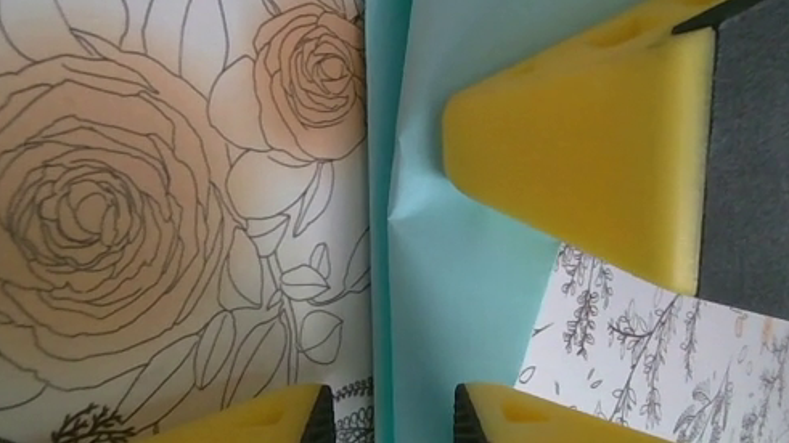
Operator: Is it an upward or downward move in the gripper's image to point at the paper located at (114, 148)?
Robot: up
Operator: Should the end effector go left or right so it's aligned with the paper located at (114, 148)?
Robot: left
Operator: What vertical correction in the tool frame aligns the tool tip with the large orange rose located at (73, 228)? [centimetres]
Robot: up: 3.3 centimetres
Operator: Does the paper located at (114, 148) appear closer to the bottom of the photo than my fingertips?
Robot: no
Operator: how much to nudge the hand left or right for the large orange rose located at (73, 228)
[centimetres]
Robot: left: 4.0 centimetres
